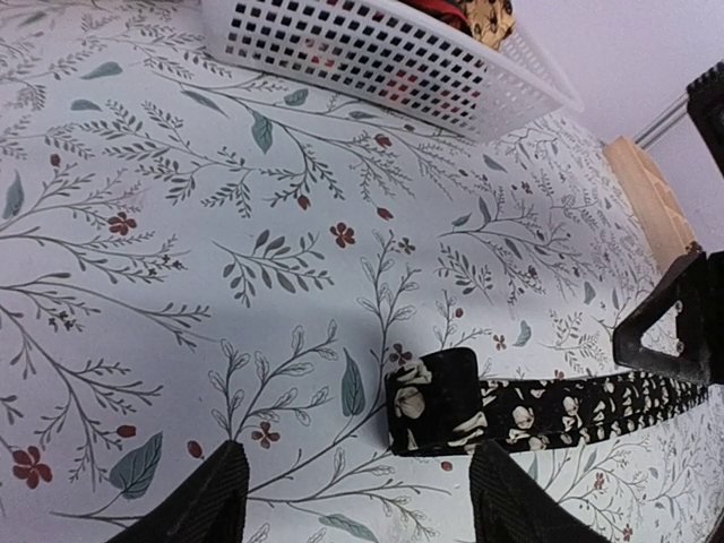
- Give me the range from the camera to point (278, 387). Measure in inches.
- 7 inches.
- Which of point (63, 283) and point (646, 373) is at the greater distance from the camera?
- Point (646, 373).
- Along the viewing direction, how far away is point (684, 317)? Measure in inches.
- 6 inches.
